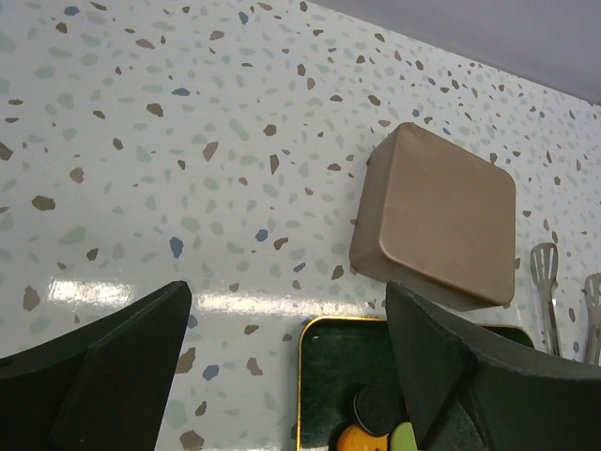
The z-distance from the camera to the point at (132, 49) is 41.3 centimetres.
The direct distance between the point at (431, 397) and the point at (115, 419) works out to 8.0 centimetres.
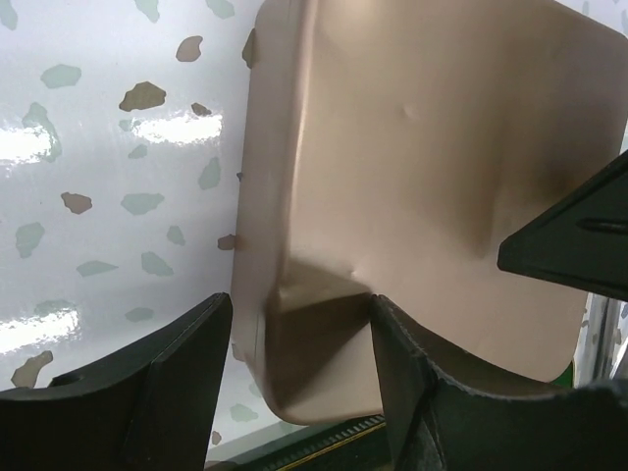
The z-distance from the camera to the point at (314, 297) is 13.6 centimetres.
The direct distance between the point at (366, 77) and the point at (113, 446) works out to 12.2 centimetres.
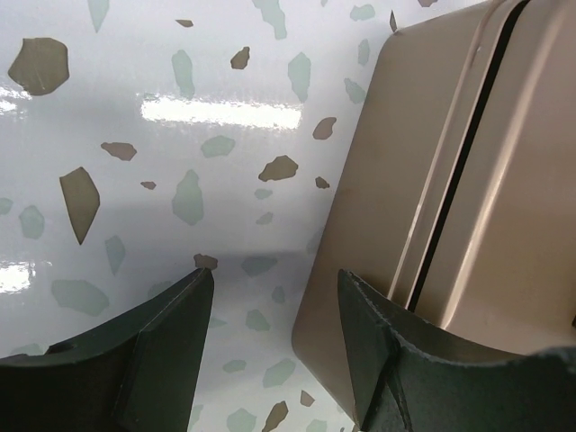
The z-distance from the camera to the point at (311, 70) is 15.3 centimetres.
The direct distance between the point at (311, 70) and the point at (247, 377) works out to 14.9 centimetres.
